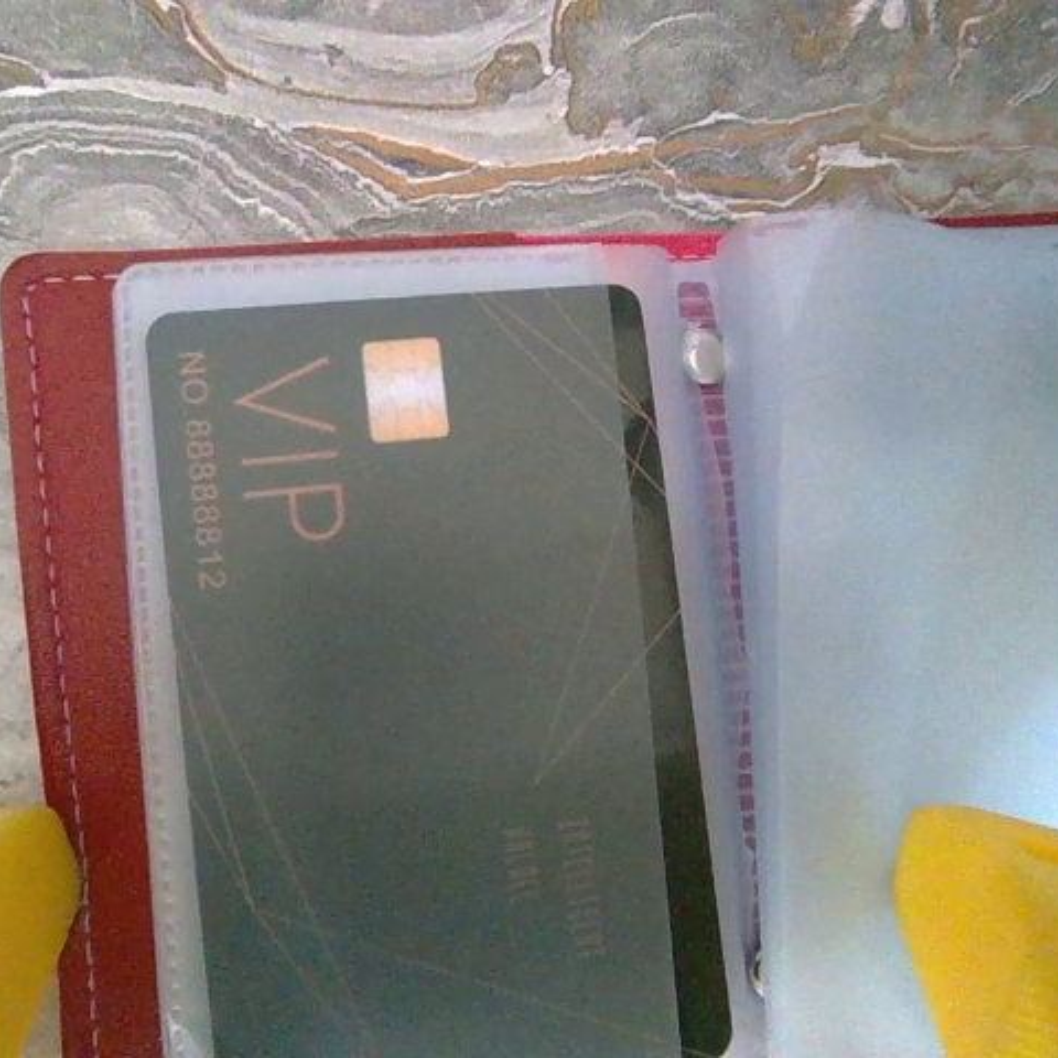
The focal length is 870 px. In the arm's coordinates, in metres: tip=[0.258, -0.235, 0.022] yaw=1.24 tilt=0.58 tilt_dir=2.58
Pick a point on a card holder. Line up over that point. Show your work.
Card holder: pixel (80, 552)
Going straight down, the gripper lands at: (476, 855)
Offset right in the image ≈ -0.043 m
Offset up in the image ≈ 0.033 m
Image right, in the arm's axes = (cos(yaw), sin(yaw)) = (cos(1.24), sin(1.24)) = (0.325, 0.946)
Image up, in the arm's axes = (-sin(yaw), cos(yaw)) = (-0.946, 0.325)
Move = offset right * image right + offset up * image up = -0.043 * (0.325, 0.946) + 0.033 * (-0.946, 0.325) = (-0.045, -0.030) m
Goal = tip + move = (0.258, -0.235) + (-0.045, -0.030) = (0.213, -0.265) m
Length of the move = sqrt((-0.045)^2 + (-0.030)^2) = 0.054 m
Lined up to begin with (within 0.02 m)? 0.054 >= 0.02, so no
